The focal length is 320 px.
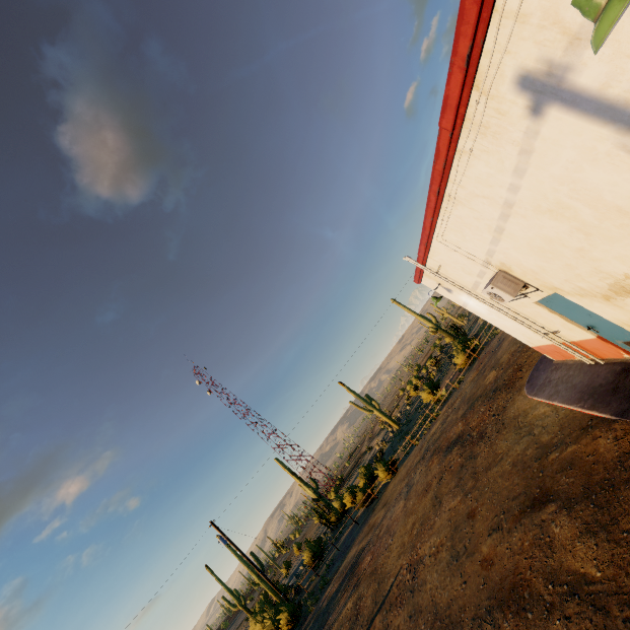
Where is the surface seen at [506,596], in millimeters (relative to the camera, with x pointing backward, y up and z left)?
(-5845, -5140, -3529)

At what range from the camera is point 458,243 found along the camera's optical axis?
22.8 feet

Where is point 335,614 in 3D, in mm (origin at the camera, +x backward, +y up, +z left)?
(-14746, -13707, -986)

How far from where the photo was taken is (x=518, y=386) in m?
11.6

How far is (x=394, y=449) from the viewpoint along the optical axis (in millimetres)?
33209

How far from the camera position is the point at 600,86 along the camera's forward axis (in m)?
2.69

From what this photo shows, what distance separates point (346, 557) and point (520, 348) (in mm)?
16945

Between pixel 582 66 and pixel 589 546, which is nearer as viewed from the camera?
pixel 582 66

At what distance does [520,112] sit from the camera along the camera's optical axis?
3.33 metres

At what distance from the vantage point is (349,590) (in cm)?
1505

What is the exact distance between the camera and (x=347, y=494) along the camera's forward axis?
31.6 m

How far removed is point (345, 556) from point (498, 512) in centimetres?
1740

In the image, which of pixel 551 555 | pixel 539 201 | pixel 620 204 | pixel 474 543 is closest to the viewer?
pixel 620 204

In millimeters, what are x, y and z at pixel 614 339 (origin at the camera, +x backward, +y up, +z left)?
(-6620, -504, -6216)

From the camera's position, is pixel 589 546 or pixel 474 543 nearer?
pixel 589 546

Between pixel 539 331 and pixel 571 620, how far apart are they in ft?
19.5

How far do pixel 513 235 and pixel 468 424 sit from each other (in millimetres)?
11184

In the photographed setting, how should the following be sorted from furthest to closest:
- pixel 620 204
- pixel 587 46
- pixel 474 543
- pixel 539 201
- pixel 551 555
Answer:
pixel 474 543
pixel 551 555
pixel 539 201
pixel 620 204
pixel 587 46

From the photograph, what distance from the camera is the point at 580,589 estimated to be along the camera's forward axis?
15.1 ft

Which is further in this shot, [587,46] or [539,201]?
[539,201]

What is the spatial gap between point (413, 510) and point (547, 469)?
322 inches

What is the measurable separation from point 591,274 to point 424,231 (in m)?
3.14

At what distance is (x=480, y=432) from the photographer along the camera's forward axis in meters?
12.3
